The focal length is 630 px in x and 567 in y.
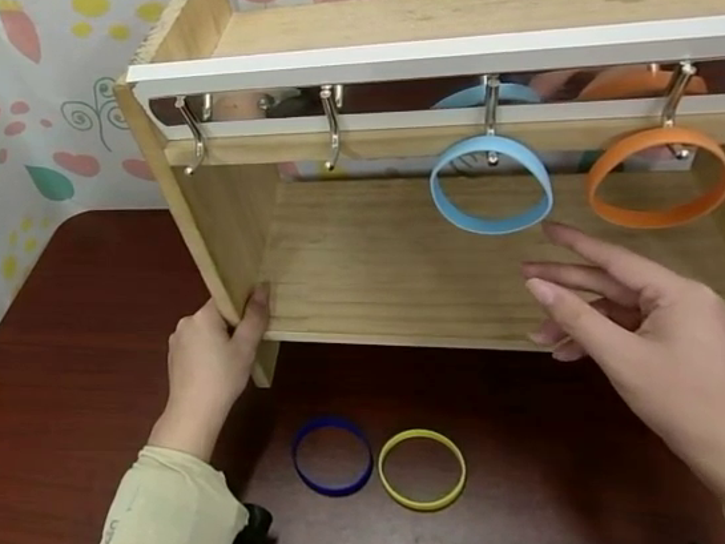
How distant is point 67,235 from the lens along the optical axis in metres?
0.847

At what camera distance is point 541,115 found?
331 millimetres

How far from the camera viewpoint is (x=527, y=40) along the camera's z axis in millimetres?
281

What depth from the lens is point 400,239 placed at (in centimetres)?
57.7

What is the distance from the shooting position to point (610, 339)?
34.6 centimetres

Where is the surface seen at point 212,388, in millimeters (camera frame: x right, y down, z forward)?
(-112, 96, 474)

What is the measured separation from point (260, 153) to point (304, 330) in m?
0.210

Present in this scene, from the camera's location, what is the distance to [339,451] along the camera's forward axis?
562 mm

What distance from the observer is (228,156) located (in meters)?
0.359

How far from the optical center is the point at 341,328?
51.6cm

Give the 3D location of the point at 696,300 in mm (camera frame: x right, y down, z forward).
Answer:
(157, 13, 335)

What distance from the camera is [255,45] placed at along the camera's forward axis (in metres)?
0.427

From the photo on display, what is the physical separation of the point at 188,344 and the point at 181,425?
72mm

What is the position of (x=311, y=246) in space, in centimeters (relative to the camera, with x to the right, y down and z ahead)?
(-4.7, -2.6, 58.2)
